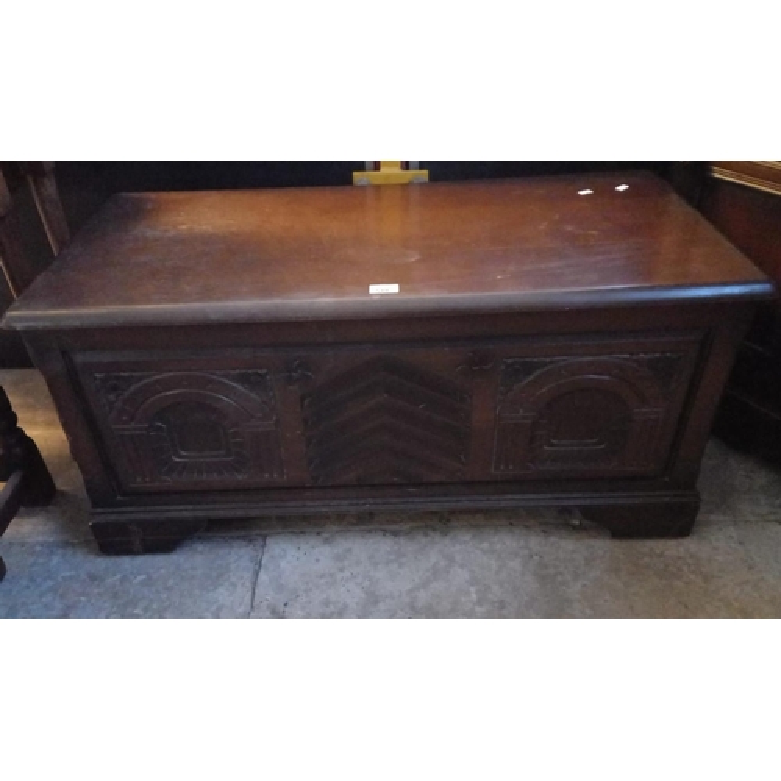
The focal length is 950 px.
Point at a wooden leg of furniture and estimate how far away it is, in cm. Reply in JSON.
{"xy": [645, 517], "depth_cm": 141.9}
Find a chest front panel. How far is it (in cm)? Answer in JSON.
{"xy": [389, 411], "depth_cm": 131.2}
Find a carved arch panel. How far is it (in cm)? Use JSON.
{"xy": [588, 414], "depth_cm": 132.5}
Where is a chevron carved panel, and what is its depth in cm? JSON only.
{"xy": [386, 425], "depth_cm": 132.4}
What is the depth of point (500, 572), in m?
1.408
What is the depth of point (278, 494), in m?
1.399
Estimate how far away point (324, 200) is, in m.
1.443
